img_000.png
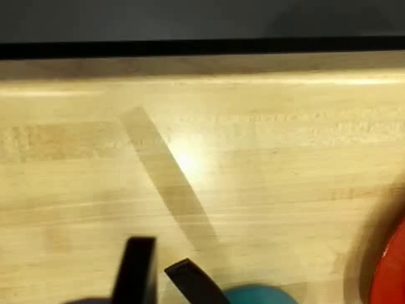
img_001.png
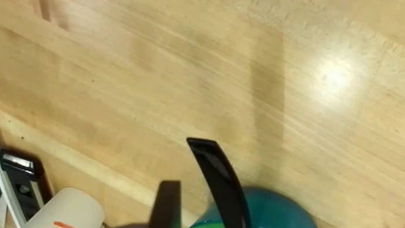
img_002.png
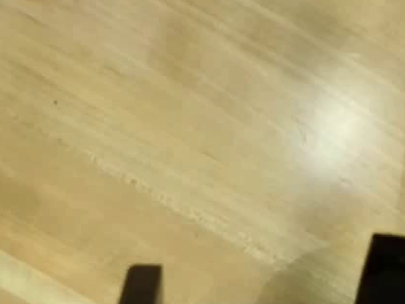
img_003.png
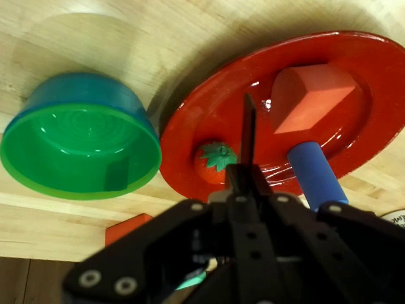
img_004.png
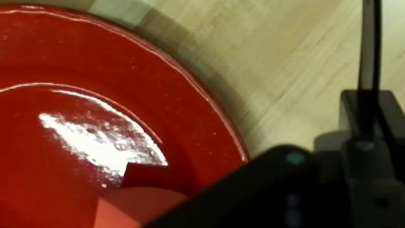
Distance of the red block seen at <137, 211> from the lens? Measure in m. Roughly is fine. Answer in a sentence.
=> The distance between the camera and the red block seen at <137, 211> comes out to 0.29m.
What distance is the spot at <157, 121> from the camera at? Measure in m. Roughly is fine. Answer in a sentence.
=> The spot at <157, 121> appears at a camera distance of 0.31m.
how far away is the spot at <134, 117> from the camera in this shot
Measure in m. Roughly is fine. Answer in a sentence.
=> From the lens, the spot at <134, 117> is about 0.31m away.
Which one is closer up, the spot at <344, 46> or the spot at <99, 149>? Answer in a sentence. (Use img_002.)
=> The spot at <344, 46> and the spot at <99, 149> differ in depth, and the closer of them is the spot at <344, 46>.
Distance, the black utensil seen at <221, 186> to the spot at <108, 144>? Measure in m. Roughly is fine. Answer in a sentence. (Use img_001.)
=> The Euclidean distance from the black utensil seen at <221, 186> to the spot at <108, 144> measures 0.18m.
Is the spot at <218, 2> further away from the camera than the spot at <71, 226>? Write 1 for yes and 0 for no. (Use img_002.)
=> 0
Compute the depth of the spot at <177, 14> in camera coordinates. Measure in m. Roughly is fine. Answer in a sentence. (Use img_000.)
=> The depth of the spot at <177, 14> is 1.49m.
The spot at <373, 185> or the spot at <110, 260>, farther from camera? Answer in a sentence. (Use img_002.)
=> Depth comparison of the spot at <373, 185> and the spot at <110, 260>: the farther is the spot at <110, 260>.
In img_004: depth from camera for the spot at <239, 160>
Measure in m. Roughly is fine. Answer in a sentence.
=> From the lens, the spot at <239, 160> is about 0.29m away.
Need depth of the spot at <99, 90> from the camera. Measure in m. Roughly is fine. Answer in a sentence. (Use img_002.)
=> The spot at <99, 90> has a depth from the camera of 0.27m.
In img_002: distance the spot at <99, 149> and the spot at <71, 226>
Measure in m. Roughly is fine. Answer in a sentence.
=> The estimated distance from the spot at <71, 226> to the spot at <99, 149> is 0.05m.
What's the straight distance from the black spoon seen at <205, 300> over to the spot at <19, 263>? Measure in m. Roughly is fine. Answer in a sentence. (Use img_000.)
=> Taking depth into account, the black spoon seen at <205, 300> and the spot at <19, 263> are 0.14m apart.
